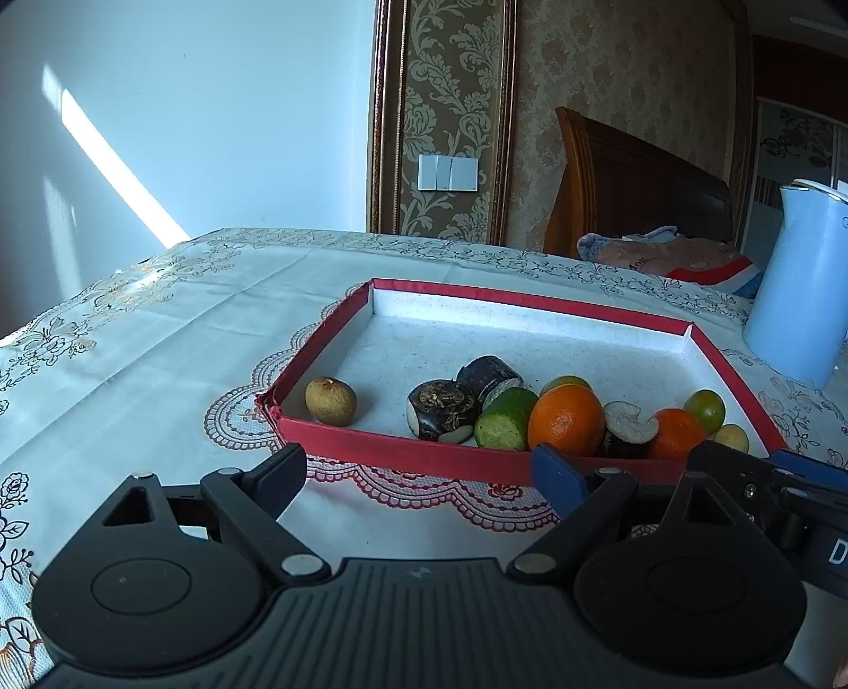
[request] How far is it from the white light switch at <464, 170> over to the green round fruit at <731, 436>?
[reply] 35.8in.
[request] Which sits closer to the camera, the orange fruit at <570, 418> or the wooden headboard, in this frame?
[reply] The orange fruit.
